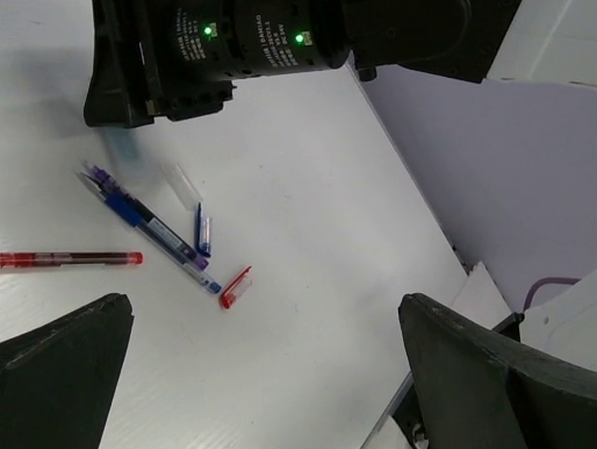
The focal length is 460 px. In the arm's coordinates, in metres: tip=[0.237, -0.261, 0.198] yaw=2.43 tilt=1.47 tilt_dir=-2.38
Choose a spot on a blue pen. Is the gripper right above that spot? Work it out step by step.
Blue pen: at (114, 201)
Spot straight below the gripper: (73, 404)
Offset right in the picture ≈ -0.006 m (as if seen from straight overhead; perspective puts the point's pixel right of the landing spot)
Offset up in the picture ≈ 0.143 m
Picture right, in the arm's axes = (cos(yaw), sin(yaw)) = (cos(2.43), sin(2.43)) = (-0.757, 0.653)
Picture up, in the arm's axes = (-sin(yaw), cos(yaw)) = (-0.653, -0.757)
Move = offset right * picture right + offset up * picture up = -0.006 * (-0.757, 0.653) + 0.143 * (-0.653, -0.757) = (-0.089, -0.112) m
Target = tip + move = (0.237, -0.261) + (-0.089, -0.112) = (0.148, -0.373) m
Length of the move = sqrt((-0.089)^2 + (-0.112)^2) = 0.143 m
Lined up (within 0.02 m)? 0.143 >= 0.02, so no
